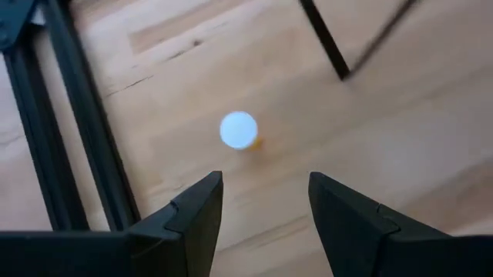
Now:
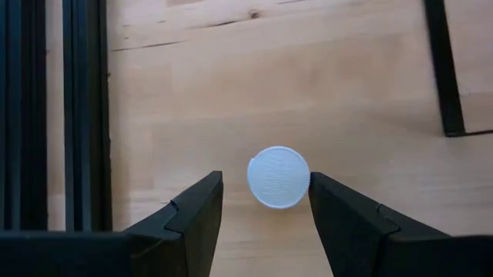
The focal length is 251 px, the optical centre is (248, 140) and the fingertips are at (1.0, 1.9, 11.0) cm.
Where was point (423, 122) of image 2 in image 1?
[325, 77]
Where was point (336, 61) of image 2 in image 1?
[259, 56]
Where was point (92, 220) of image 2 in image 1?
[126, 215]
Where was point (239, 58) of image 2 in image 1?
[195, 74]
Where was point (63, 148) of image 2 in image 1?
[92, 177]
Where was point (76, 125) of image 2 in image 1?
[96, 156]
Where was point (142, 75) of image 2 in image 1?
[132, 107]
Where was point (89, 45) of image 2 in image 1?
[88, 97]
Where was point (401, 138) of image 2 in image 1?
[316, 91]
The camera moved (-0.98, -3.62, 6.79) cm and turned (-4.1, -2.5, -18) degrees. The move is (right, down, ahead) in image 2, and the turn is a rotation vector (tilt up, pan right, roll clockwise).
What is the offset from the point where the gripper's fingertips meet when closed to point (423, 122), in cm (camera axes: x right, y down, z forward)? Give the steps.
In image 1: (325, 77)
Lens distortion: small
With the camera's turn undone = (325, 77) rotated by (4.1, 2.5, 18) degrees = (358, 86)
Parallax in x = 358 − 423 = -65 px
Pixels from centre = 358 − 248 = 110 px
Depth = (focal length × move right − pixels from centre × move ahead) ÷ parallax = (251 × (-0.98) − 110 × 6.79) ÷ (-65) = (-245.98 − 746.9) ÷ (-65) = -992.88 ÷ (-65) = 15.3 cm
Right of the camera = (x − centre x) × depth ÷ focal length = (423 − 248) × 15.3 ÷ 251 = 10.7 cm
Down from the camera = (y − centre y) × depth ÷ focal length = (122 − 140) × 15.3 ÷ 251 = -1.1 cm
Offset = (right, down, depth) − fingertips = (10.7, -1.1, 15.3) − (1.0, 1.9, 11.0) = (9.7, -3.0, 4.3) cm
Between the fingers? no
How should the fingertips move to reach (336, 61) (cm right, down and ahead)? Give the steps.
In image 1: (259, 56)
Lens distortion: small
With the camera's turn undone = (259, 56) rotated by (4.1, 2.5, 18) degrees = (299, 45)
Parallax in x = 299 − 336 = -37 px
Pixels from centre = 299 − 248 = 51 px
Depth = (focal length × move right − pixels from centre × move ahead) ÷ parallax = (251 × (-0.98) − 51 × 6.79) ÷ (-37) = (-245.98 − 346.29) ÷ (-37) = -592.27 ÷ (-37) = 16.0 cm
Right of the camera = (x − centre x) × depth ÷ focal length = (336 − 248) × 16.0 ÷ 251 = 5.6 cm
Down from the camera = (y − centre y) × depth ÷ focal length = (61 − 140) × 16.0 ÷ 251 = -5.0 cm
Offset = (right, down, depth) − fingertips = (5.6, -5.0, 16.0) − (1.0, 1.9, 11.0) = (4.6, -6.9, 5.0) cm
Between the fingers? no
